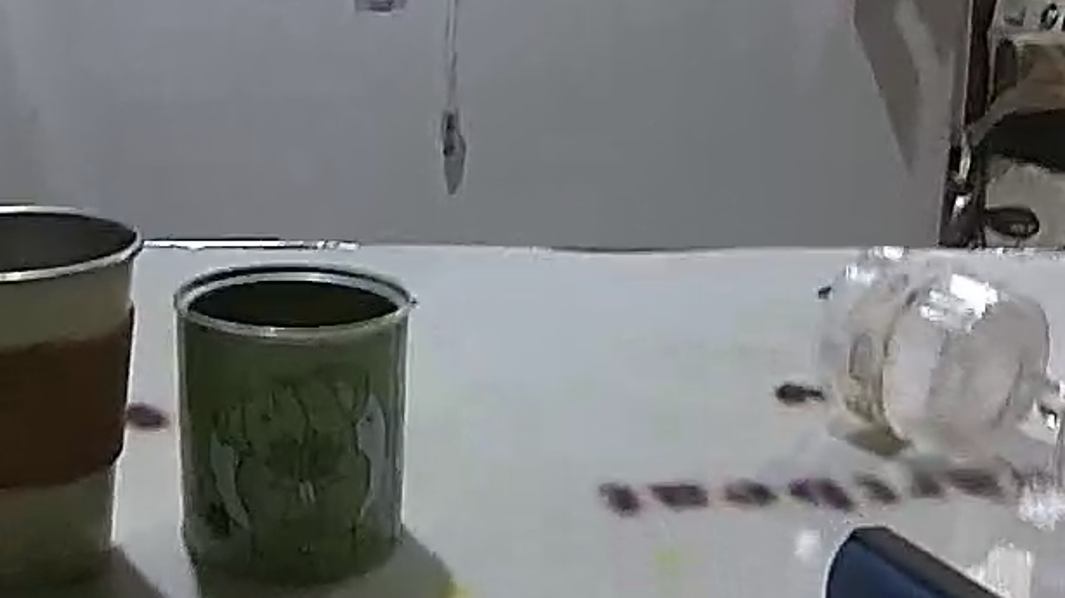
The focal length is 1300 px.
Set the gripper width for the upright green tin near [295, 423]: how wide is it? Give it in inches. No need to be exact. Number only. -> 3
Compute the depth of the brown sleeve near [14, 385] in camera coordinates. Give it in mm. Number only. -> 345
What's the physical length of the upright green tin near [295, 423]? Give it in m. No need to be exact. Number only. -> 0.10
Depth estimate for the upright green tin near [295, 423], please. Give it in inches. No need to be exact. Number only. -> 15
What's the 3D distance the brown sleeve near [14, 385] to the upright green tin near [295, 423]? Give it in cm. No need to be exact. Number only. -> 8
